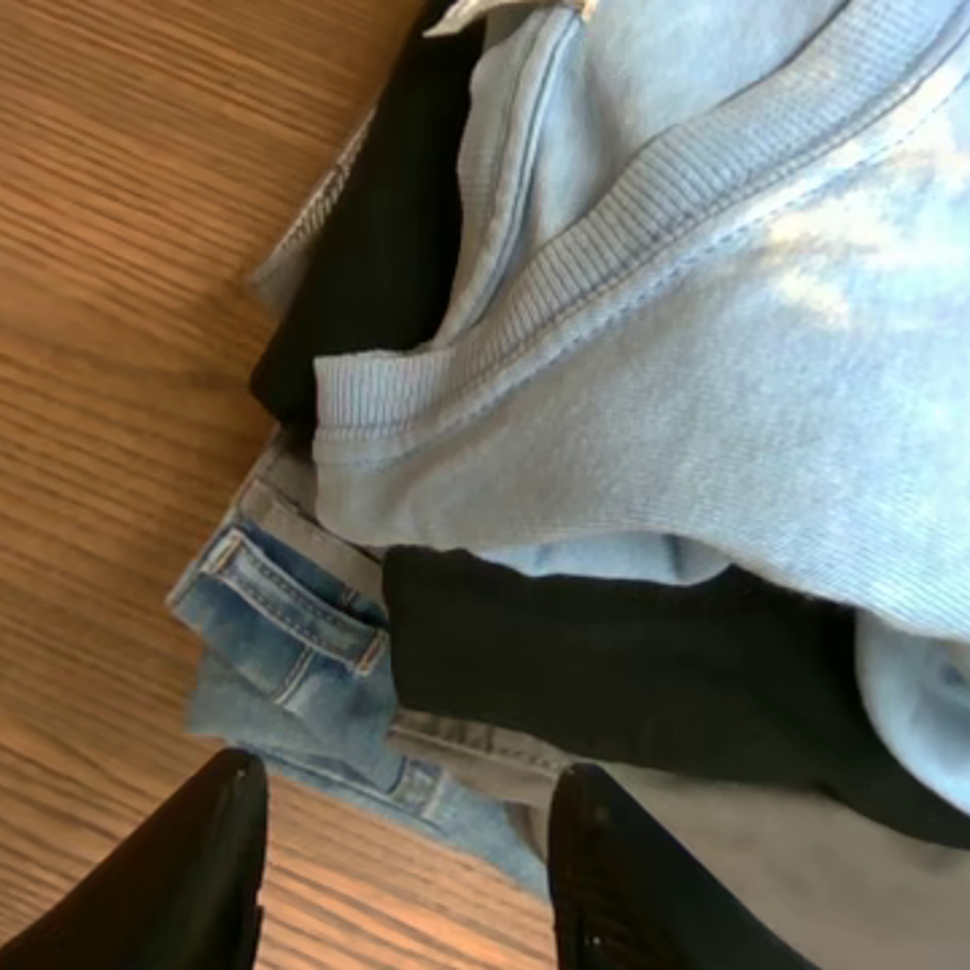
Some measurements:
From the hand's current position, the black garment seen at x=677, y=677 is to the right.
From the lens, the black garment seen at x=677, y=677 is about 16.9 cm away.
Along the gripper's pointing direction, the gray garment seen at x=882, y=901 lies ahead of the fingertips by 7.4 cm.
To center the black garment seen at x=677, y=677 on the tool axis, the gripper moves 5.2 cm to the right and 3.6 cm down.
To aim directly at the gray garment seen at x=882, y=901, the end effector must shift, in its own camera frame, down.
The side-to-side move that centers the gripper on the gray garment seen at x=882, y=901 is 11.4 cm to the right.
